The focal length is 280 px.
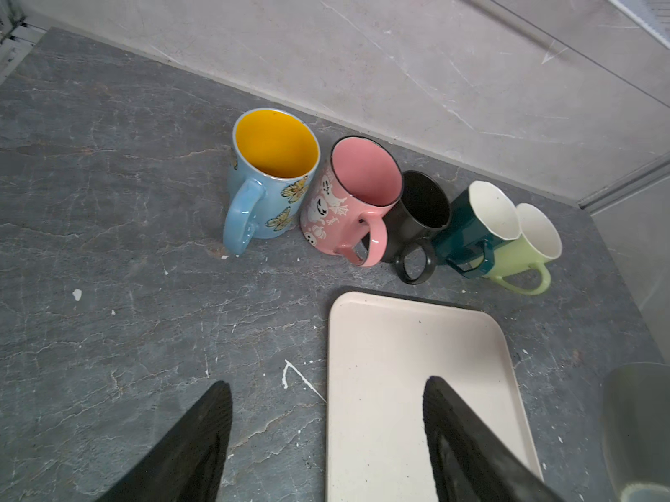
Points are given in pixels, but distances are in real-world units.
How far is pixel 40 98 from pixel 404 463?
1.810 ft

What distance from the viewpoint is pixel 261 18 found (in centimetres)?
38.0

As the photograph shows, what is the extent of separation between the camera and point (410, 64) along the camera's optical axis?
44.0 centimetres

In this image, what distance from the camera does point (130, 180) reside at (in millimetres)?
311

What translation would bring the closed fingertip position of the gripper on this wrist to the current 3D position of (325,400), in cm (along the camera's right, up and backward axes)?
(-0.8, -9.8, -20.3)

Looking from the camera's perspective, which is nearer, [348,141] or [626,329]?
[348,141]

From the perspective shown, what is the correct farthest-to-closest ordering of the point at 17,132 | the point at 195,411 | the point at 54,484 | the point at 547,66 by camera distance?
the point at 547,66 → the point at 17,132 → the point at 54,484 → the point at 195,411

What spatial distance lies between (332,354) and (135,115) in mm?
368

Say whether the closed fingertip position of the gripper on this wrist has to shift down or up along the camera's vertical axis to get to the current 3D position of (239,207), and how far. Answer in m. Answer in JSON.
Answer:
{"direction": "up", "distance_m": 0.082}

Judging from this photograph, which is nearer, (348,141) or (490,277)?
(348,141)

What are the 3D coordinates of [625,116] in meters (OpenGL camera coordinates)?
(0.550, 0.239, -0.533)

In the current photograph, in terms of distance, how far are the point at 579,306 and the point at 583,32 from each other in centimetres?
42.8

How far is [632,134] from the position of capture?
0.572 meters

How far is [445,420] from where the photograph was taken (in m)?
0.080

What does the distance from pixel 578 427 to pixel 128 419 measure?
21.84 inches

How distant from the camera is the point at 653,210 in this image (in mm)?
652

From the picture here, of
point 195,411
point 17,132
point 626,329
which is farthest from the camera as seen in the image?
point 626,329

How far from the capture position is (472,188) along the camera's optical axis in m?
0.366

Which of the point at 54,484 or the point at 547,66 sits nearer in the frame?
the point at 54,484

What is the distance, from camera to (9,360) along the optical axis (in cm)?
22.0

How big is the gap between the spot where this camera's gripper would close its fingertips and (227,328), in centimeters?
22.3

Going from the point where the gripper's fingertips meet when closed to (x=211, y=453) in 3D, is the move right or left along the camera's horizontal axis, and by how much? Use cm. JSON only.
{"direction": "left", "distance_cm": 3.1}

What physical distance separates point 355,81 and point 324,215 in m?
0.280

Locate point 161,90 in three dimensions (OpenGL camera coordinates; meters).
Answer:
(-0.241, 0.208, -0.375)

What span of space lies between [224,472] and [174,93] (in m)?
0.426

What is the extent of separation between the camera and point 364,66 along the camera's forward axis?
0.441 metres

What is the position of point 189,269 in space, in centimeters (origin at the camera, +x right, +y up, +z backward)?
(-15.6, -1.8, -29.8)
